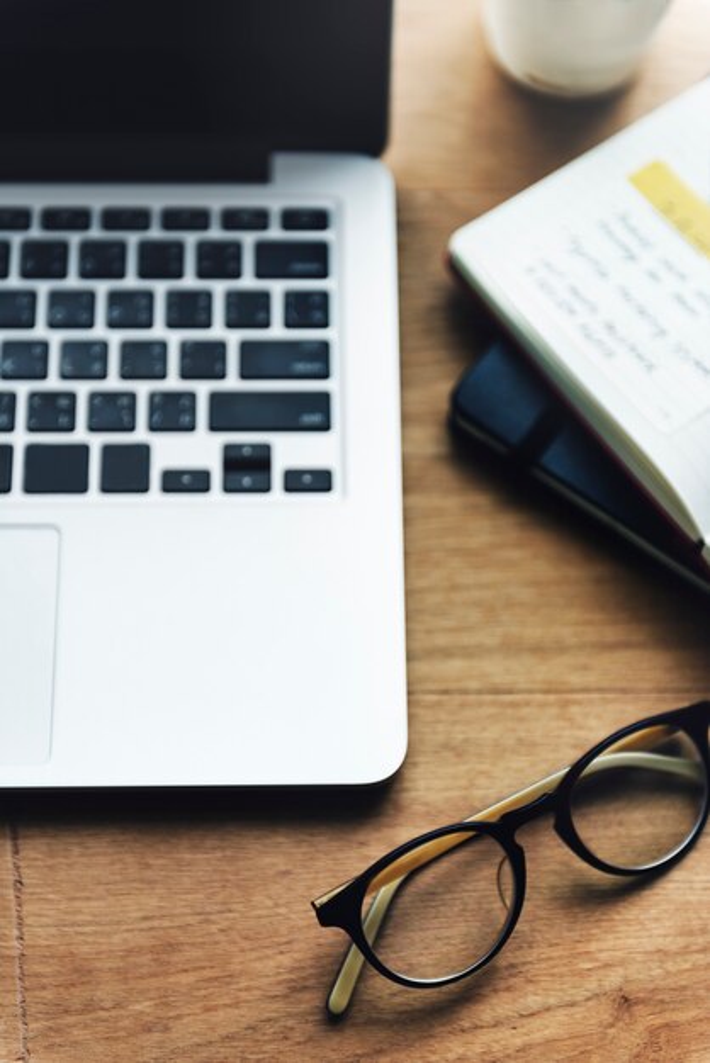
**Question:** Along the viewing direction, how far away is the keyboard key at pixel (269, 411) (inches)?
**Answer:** 23

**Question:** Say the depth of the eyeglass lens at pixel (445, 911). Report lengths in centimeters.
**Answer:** 58

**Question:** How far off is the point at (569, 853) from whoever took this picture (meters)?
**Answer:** 0.58

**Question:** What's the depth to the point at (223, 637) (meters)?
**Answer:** 0.57

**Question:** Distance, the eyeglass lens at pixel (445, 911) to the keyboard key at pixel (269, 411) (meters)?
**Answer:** 0.16

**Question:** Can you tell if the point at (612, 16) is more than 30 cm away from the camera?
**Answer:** Yes.

